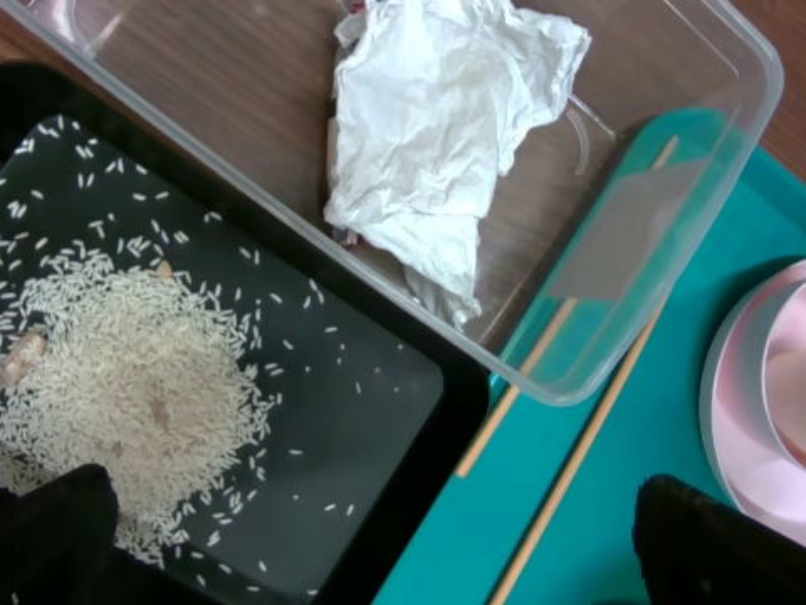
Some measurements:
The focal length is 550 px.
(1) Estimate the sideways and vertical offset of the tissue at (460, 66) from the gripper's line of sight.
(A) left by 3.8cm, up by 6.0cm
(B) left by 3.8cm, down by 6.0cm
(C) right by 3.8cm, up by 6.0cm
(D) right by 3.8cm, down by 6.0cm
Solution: (C) right by 3.8cm, up by 6.0cm
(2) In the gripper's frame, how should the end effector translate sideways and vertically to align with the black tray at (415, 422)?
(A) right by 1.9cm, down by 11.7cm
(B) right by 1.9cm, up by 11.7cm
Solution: (A) right by 1.9cm, down by 11.7cm
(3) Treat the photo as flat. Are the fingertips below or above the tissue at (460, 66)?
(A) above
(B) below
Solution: (B) below
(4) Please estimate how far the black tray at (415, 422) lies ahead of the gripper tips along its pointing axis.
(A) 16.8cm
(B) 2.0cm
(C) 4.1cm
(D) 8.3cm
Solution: (A) 16.8cm
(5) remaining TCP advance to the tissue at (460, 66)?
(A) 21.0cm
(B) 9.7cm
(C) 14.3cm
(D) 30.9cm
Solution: (A) 21.0cm
